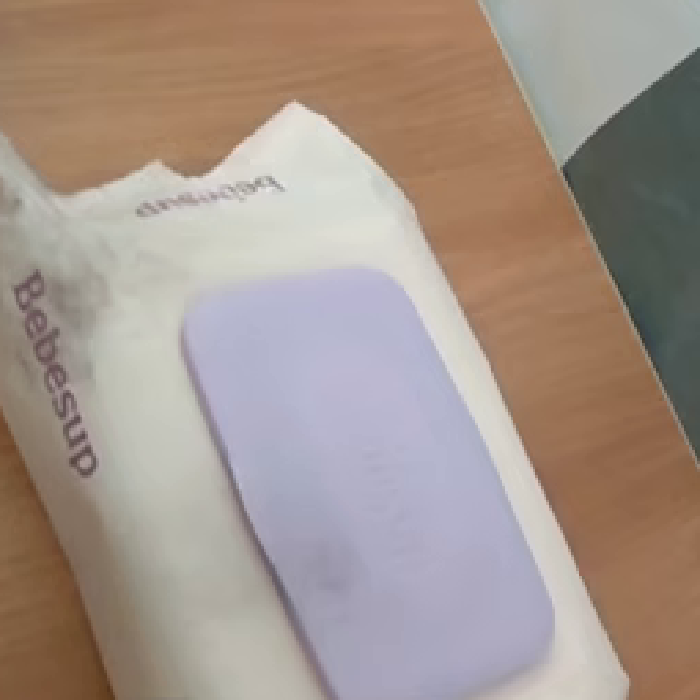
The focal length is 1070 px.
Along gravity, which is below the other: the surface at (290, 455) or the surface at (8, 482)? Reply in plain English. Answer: The one that's lower is the surface at (8, 482).
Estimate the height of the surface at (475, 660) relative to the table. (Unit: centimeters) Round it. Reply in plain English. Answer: The surface at (475, 660) is 8 centimetres above the table.
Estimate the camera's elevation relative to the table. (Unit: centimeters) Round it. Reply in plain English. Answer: The camera is 29 centimetres above the table.
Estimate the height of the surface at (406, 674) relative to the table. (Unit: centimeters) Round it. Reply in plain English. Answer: The surface at (406, 674) is 8 centimetres above the table.
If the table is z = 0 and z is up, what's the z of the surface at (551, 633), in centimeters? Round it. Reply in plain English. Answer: Measured up from the table, the surface at (551, 633) is at 8 centimetres.
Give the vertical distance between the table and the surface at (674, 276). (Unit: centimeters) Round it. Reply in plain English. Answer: The surface at (674, 276) is 2 centimetres above the table.
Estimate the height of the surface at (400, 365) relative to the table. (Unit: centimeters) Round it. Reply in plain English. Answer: Relative to the table, the height of the surface at (400, 365) is 8 centimetres.
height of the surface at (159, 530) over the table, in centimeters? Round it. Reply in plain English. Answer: Measured up from the table, the surface at (159, 530) is at 7 centimetres.
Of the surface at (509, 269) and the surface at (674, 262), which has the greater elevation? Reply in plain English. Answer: The one that's higher is the surface at (674, 262).
